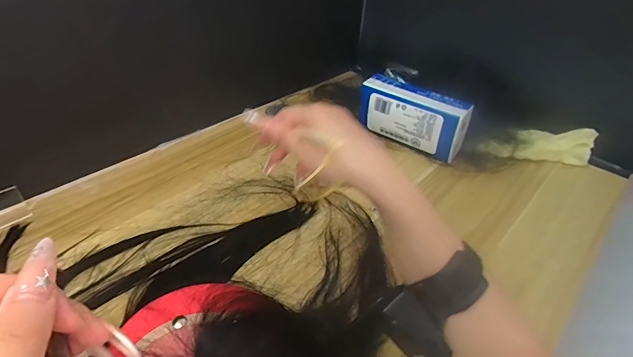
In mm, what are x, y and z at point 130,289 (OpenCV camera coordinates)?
(-204, 122, 441)

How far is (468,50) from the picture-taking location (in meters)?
0.66

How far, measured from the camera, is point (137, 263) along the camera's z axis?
470 mm

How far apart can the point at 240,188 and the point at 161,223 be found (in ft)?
0.39

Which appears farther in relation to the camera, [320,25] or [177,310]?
[320,25]

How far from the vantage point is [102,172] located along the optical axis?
604mm

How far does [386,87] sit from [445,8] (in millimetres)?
150

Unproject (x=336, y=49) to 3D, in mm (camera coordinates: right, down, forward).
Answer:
(51, -333, 1037)

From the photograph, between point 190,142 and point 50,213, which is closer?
point 50,213

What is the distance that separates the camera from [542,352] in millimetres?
300

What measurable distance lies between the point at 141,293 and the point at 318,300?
19.4 centimetres

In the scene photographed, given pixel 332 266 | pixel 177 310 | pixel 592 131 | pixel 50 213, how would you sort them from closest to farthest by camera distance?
pixel 177 310 < pixel 332 266 < pixel 50 213 < pixel 592 131

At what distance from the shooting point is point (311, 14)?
1.03 meters

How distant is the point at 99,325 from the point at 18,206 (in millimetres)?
449

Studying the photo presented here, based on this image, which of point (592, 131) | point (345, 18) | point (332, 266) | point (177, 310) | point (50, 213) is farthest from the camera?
point (345, 18)

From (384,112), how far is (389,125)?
0.081 feet

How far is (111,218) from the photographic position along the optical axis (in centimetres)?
52.2

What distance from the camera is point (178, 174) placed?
602 millimetres

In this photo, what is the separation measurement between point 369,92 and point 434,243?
16.51 inches

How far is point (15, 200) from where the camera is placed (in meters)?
0.53

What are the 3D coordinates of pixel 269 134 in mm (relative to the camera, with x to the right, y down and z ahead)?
(-43, -40, 367)

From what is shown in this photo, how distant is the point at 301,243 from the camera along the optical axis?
50.9 cm

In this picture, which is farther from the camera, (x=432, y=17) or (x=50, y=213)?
(x=432, y=17)
